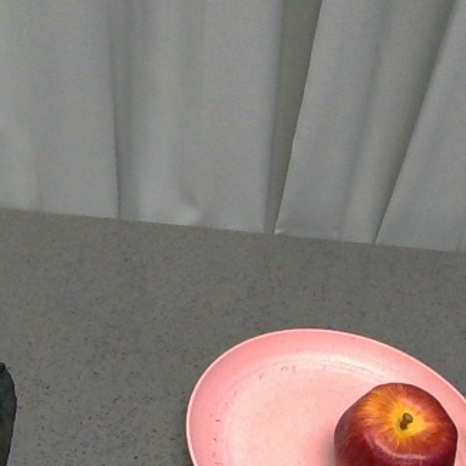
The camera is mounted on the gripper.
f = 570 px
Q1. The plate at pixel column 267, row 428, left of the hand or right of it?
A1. right

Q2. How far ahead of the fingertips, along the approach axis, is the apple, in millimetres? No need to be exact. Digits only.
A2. 180

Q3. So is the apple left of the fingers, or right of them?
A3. right

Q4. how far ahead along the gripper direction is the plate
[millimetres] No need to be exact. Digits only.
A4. 255

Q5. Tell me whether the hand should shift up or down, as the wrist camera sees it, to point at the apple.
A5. down

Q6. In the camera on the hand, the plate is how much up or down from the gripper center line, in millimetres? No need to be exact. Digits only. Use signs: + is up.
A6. -263

